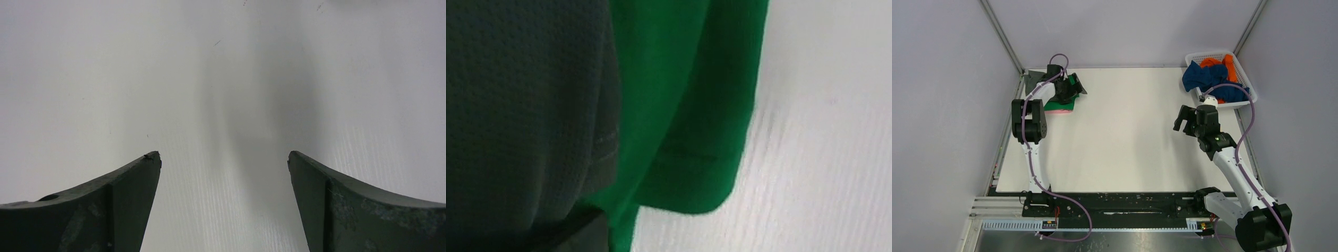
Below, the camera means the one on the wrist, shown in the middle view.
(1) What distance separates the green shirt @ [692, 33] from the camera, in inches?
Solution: 5.7 in.
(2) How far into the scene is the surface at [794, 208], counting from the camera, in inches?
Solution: 7.4 in.
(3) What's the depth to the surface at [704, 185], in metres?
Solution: 0.166 m.
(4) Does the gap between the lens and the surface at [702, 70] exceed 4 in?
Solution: Yes.
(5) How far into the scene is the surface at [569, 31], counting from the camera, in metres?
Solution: 0.105 m.
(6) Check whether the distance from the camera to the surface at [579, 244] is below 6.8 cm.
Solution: No.
